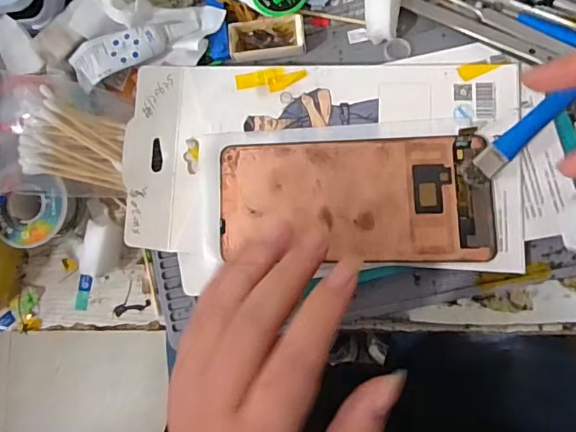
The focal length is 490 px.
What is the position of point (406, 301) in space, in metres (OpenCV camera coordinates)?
(0.068, 0.048, 0.303)

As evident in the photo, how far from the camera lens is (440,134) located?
0.292 meters

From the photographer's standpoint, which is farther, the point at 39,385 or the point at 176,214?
the point at 39,385

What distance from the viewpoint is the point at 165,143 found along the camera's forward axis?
310 mm

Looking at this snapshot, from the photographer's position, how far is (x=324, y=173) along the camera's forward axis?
0.298 m

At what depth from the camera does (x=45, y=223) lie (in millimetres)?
302

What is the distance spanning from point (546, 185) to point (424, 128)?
7.4 centimetres

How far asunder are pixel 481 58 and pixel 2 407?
1272 millimetres

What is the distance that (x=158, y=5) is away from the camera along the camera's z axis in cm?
30.7

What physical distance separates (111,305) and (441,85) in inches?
9.85

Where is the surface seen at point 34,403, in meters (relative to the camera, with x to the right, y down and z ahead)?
(-0.597, 0.435, 1.188)

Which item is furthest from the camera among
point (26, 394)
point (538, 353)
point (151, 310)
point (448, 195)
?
point (26, 394)

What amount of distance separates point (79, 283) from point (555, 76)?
0.303 metres

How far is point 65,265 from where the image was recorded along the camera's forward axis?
0.327 metres

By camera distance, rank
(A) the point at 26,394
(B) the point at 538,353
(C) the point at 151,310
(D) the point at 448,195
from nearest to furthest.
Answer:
(D) the point at 448,195 < (C) the point at 151,310 < (B) the point at 538,353 < (A) the point at 26,394

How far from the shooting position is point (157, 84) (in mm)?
309

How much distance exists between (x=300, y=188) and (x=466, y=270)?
106 mm

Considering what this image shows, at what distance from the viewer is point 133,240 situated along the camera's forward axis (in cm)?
30.8

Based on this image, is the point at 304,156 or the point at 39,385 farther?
the point at 39,385

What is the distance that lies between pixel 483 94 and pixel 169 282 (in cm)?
22.3

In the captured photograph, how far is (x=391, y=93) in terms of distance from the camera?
299mm

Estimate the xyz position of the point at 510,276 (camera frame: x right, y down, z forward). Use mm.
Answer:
(125, 32, 297)

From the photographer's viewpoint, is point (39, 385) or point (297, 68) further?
point (39, 385)
